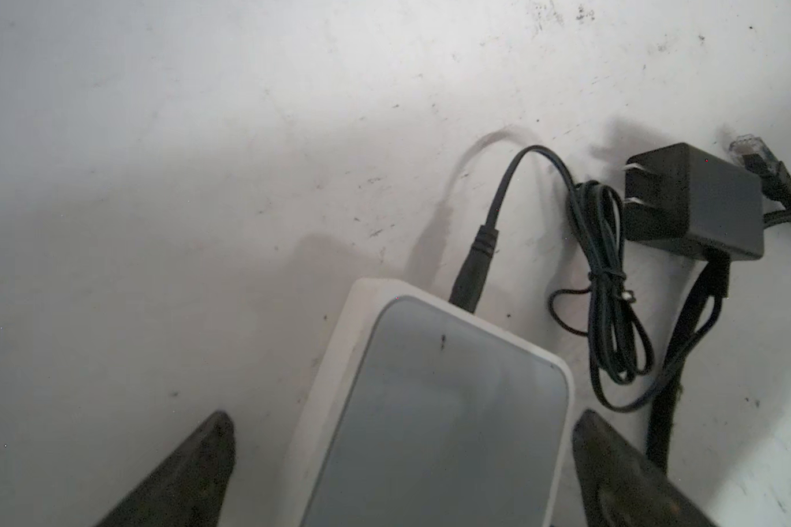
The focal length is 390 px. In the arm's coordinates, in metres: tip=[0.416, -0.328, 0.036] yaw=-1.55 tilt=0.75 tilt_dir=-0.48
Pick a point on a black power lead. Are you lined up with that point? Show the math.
Black power lead: pixel (484, 228)
Going straight down, the gripper lands at: (368, 406)
Offset right in the image ≈ 0.038 m
Offset up in the image ≈ 0.049 m
Image right, in the arm's axes = (cos(yaw), sin(yaw)) = (cos(-1.55), sin(-1.55)) = (0.021, -1.000)
Image up, in the arm's axes = (-sin(yaw), cos(yaw)) = (1.000, 0.021)
Move = offset right * image right + offset up * image up = 0.038 * (0.021, -1.000) + 0.049 * (1.000, 0.021) = (0.050, -0.037) m
New position = tip + move = (0.416, -0.328) + (0.050, -0.037) = (0.466, -0.365) m
Length of the move = sqrt(0.050^2 + (-0.037)^2) = 0.062 m
Lined up (within 0.02 m)? 0.062 >= 0.02, so no
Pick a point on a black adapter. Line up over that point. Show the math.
Black adapter: pixel (694, 202)
Going straight down, the gripper lands at: (368, 406)
Offset right in the image ≈ 0.115 m
Offset up in the image ≈ 0.059 m
Image right, in the arm's axes = (cos(yaw), sin(yaw)) = (cos(-1.55), sin(-1.55)) = (0.021, -1.000)
Image up, in the arm's axes = (-sin(yaw), cos(yaw)) = (1.000, 0.021)
Move = offset right * image right + offset up * image up = 0.115 * (0.021, -1.000) + 0.059 * (1.000, 0.021) = (0.061, -0.114) m
New position = tip + move = (0.416, -0.328) + (0.061, -0.114) = (0.477, -0.442) m
Length of the move = sqrt(0.061^2 + (-0.114)^2) = 0.129 m
Lined up already (within 0.02 m)? 0.129 >= 0.02, so no
